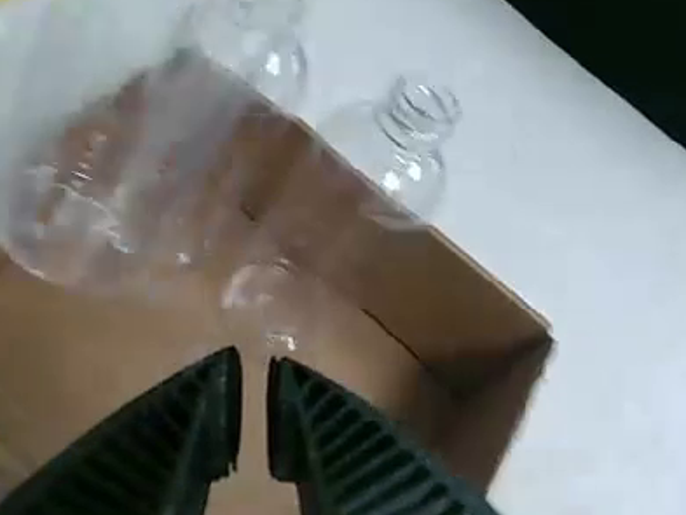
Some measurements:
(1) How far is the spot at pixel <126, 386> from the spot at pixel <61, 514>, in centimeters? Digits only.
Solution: 19.2
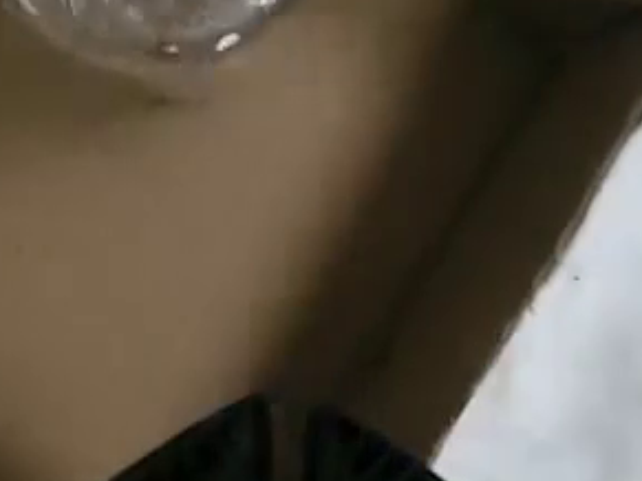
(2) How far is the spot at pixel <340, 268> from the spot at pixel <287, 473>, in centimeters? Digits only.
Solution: 4.5
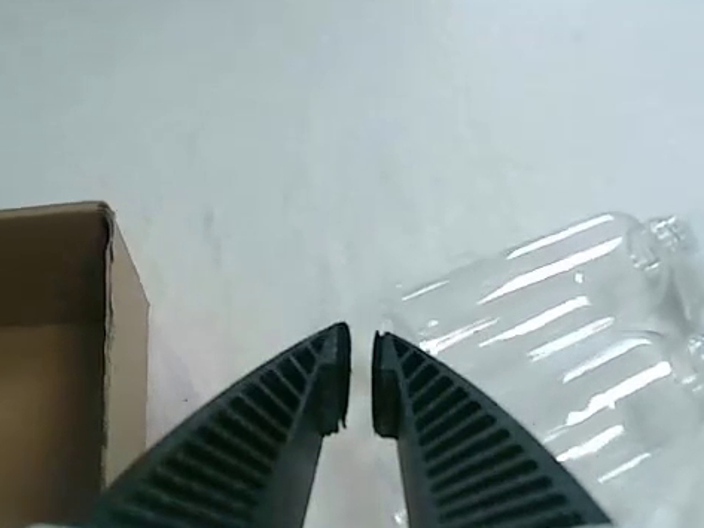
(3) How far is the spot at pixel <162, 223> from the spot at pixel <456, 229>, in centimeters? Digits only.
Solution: 11.6
